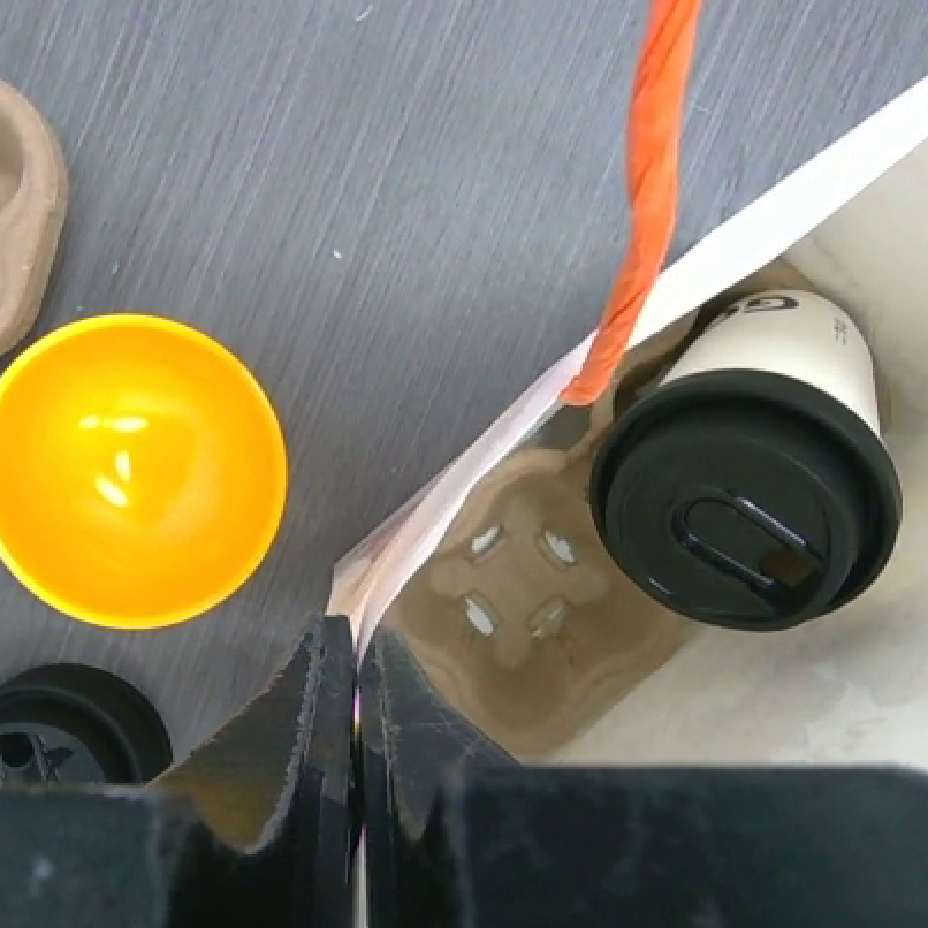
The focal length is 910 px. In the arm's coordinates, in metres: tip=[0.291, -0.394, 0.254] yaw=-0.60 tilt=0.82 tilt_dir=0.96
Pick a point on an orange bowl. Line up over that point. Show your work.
Orange bowl: pixel (127, 461)
Where the gripper would land: (351, 534)
Gap right in the picture ~ -0.088 m
Gap up in the picture ~ 0.031 m
Picture right, in the arm's axes = (cos(yaw), sin(yaw)) = (cos(-0.60), sin(-0.60)) = (0.825, -0.565)
Picture up, in the arm's axes = (-sin(yaw), cos(yaw)) = (0.565, 0.825)
Move = gap right * picture right + gap up * picture up = -0.088 * (0.825, -0.565) + 0.031 * (0.565, 0.825) = (-0.055, 0.075) m
Goal = tip + move = (0.291, -0.394) + (-0.055, 0.075) = (0.236, -0.319) m
Length of the move = sqrt((-0.055)**2 + 0.075**2) = 0.093 m
Lined up before the move (within 0.02 m)? 0.093 >= 0.02, so no
